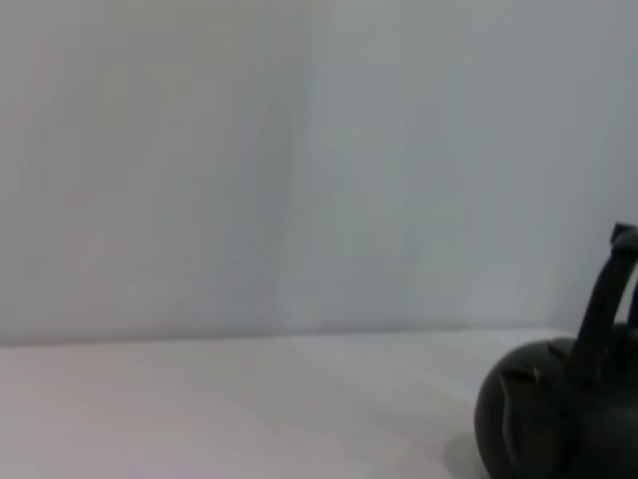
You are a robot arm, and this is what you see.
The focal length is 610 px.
estimated depth of the surface at column 169, row 251:
46.8cm.
Euclidean distance the surface at column 550, row 68 to the surface at column 586, row 445:
41.4cm.
Euclidean distance the surface at column 169, row 251 to the surface at column 33, row 177:
11.1cm.
nearest pick (the surface at column 586, row 445, the surface at column 377, row 368):
The surface at column 586, row 445.
